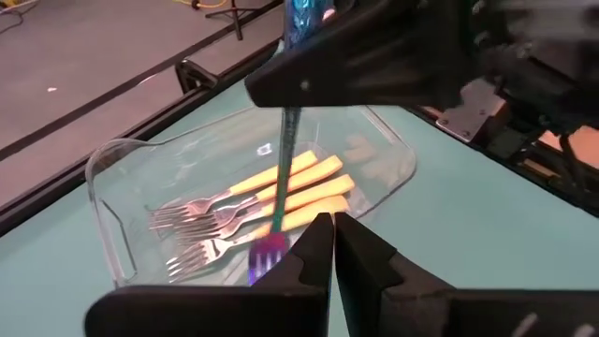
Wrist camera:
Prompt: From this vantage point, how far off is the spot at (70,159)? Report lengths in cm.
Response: 135.9 cm.

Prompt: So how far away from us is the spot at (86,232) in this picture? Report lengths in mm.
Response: 324 mm.

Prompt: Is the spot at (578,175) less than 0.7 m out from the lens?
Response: Yes.

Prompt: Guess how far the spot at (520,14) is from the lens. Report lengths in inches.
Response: 4.0 in.

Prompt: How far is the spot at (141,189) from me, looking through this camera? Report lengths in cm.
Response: 35.5 cm.

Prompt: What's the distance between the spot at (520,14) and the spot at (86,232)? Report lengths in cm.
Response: 39.7 cm.

